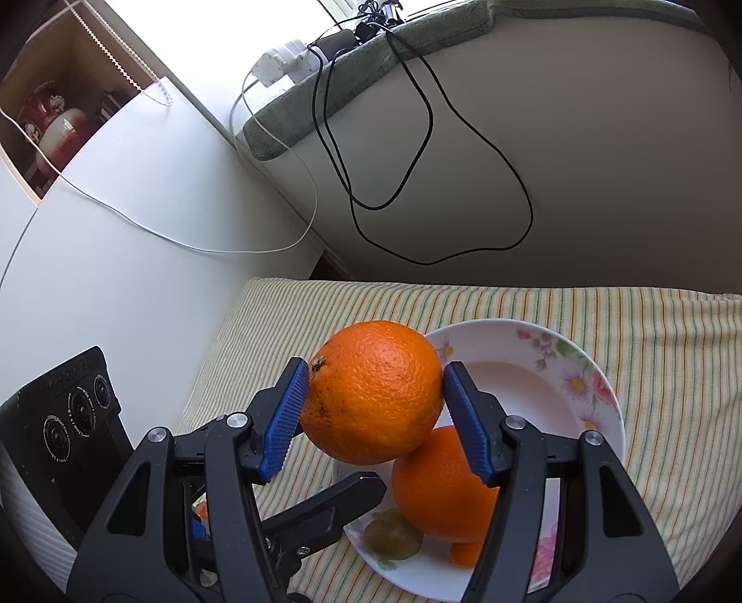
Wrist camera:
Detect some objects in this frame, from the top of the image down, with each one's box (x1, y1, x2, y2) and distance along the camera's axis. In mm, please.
white power adapter: [251, 39, 320, 87], 289 mm
white floral plate: [345, 319, 625, 602], 147 mm

